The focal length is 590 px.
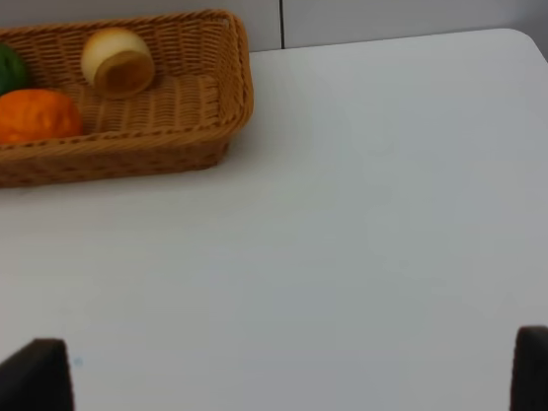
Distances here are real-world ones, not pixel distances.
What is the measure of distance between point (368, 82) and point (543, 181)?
0.663 feet

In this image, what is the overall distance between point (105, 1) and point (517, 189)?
44.6cm

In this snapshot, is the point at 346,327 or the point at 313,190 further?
the point at 313,190

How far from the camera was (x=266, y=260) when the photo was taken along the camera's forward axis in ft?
1.509

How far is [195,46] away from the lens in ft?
2.072

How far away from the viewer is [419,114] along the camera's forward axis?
573 millimetres

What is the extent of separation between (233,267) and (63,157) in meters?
0.167

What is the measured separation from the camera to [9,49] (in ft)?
1.961

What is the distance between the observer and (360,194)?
504 millimetres

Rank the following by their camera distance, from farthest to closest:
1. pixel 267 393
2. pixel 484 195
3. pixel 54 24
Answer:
pixel 54 24 > pixel 484 195 > pixel 267 393

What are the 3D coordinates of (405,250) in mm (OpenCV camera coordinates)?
(101, 35, 459)

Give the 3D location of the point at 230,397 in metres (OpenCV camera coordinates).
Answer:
(-0.028, 0.124, 0.383)

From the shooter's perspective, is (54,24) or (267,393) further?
(54,24)

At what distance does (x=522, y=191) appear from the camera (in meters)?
0.494

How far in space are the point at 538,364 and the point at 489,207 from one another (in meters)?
0.398

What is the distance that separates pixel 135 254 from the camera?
0.472 m

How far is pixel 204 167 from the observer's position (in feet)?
1.756

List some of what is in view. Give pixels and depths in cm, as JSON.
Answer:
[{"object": "tan basket", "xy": [238, 70], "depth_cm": 54.4}]
